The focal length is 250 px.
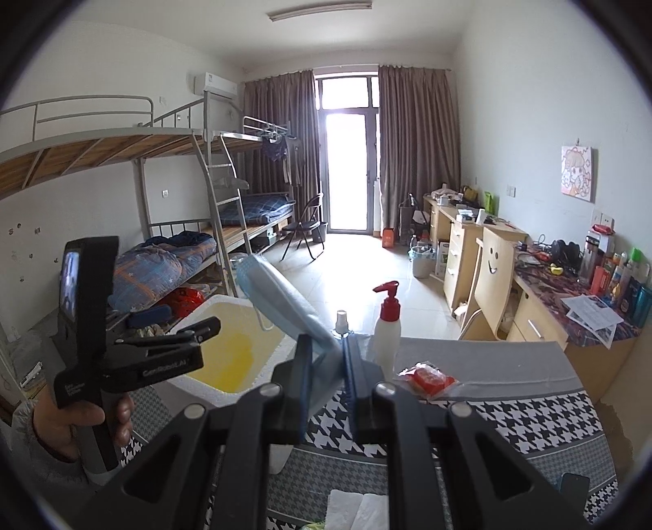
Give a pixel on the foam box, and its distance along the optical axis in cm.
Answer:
[203, 306], 34.1 cm

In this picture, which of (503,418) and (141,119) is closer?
(503,418)

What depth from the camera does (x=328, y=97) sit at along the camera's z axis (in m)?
3.15

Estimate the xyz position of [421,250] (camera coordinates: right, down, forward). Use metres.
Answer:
(0.983, -0.281, 2.449)

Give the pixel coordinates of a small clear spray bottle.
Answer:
(341,321)

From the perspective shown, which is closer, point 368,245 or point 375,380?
point 375,380

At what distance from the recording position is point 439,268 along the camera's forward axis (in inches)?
93.62

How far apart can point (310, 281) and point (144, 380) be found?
2369 millimetres

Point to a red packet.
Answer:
[428, 376]

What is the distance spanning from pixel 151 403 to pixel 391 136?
12.362 feet

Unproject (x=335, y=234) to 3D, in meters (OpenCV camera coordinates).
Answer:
(0.140, -0.700, 3.989)

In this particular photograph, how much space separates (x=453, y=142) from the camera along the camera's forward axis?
9.447 ft

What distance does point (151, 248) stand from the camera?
4.326 ft

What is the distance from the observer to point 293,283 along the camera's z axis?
2.45 metres

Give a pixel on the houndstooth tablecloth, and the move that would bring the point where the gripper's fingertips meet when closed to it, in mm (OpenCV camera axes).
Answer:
(509,424), offset (295, 201, 140)

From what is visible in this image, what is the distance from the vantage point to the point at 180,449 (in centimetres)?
4.5

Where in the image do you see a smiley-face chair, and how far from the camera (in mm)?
[494, 277], 961 mm

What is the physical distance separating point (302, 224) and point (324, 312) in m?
1.44

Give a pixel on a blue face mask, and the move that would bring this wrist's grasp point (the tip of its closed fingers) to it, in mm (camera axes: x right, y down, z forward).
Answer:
(281, 294), offset (-25, -28, 2)

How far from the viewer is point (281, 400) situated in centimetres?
7.2

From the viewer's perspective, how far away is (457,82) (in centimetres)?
238.0

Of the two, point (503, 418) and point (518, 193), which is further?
point (518, 193)

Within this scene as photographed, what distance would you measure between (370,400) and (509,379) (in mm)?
467
